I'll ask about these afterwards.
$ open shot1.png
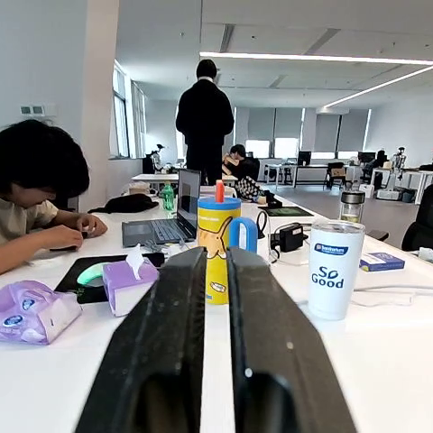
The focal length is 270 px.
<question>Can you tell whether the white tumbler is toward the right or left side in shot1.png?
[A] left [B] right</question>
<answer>B</answer>
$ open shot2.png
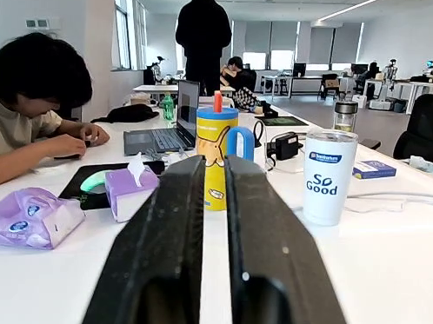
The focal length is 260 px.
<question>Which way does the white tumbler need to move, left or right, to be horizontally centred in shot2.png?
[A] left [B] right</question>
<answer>A</answer>
